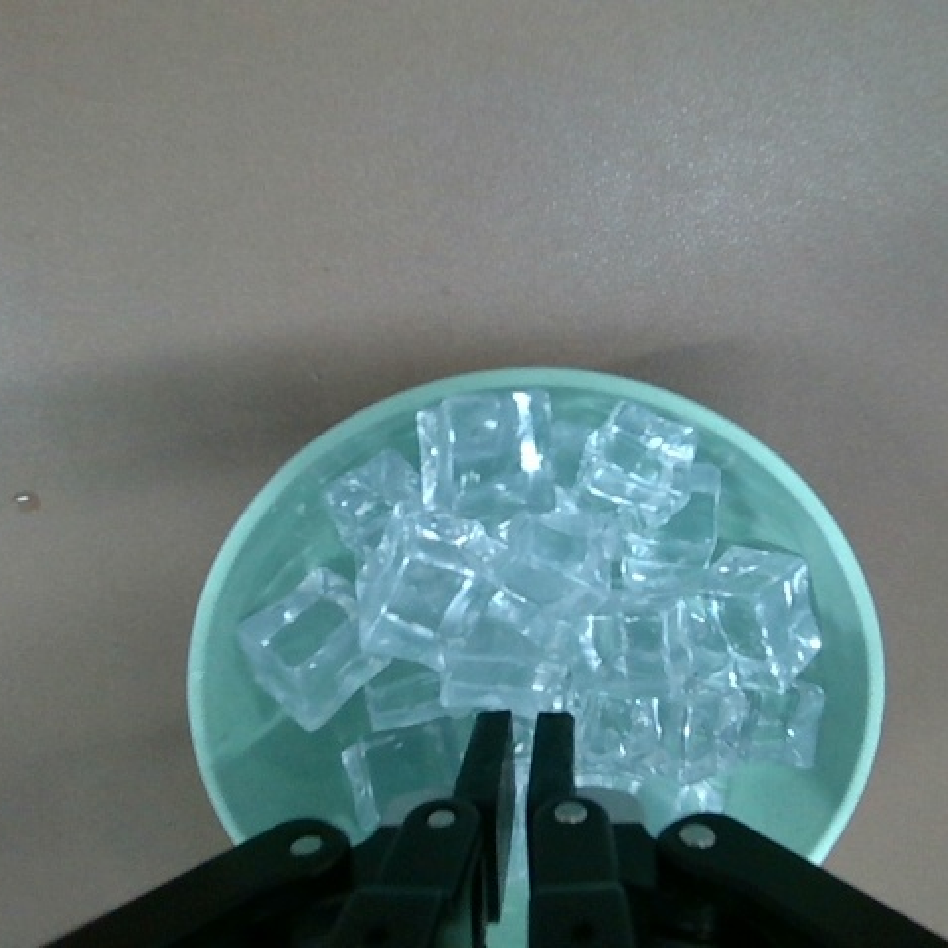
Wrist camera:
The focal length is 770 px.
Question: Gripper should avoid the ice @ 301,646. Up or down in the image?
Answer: Down.

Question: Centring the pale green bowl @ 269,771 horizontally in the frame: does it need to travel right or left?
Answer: Right.

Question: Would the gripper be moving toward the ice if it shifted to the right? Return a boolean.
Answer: False

